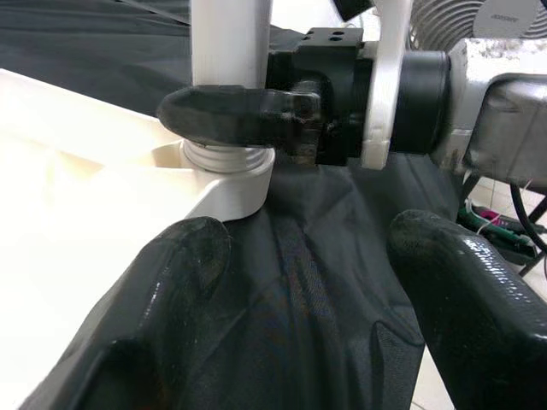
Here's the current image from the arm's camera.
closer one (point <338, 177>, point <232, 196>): Point <232, 196>.
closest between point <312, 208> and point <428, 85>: Point <428, 85>.
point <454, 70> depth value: 13.9 centimetres.
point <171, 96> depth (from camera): 15.6 centimetres.
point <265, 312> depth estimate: 16.6 centimetres.
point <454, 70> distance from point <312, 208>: 11.9 centimetres.
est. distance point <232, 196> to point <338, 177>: 10.1 centimetres.
